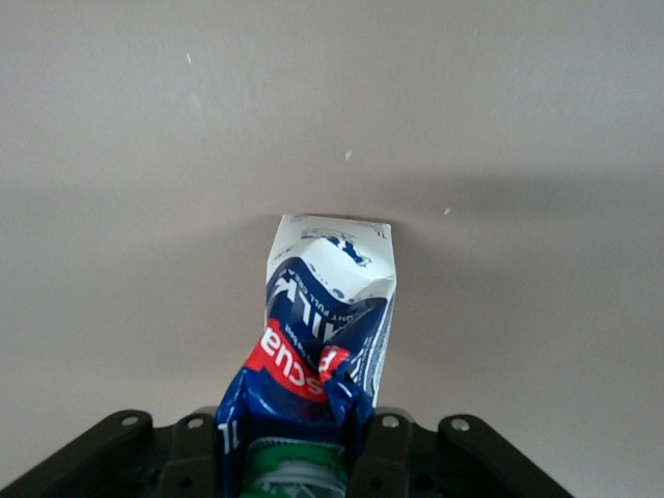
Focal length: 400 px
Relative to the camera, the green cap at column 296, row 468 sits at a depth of 10.9 centimeters.
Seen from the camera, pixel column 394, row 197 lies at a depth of 30.2 centimeters.
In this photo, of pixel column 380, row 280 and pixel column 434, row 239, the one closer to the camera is pixel column 380, row 280.
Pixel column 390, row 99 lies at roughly 28.3 centimeters from the camera.
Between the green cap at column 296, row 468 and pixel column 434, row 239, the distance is 23.0 centimeters.
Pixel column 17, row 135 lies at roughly 29.6 centimeters from the camera.
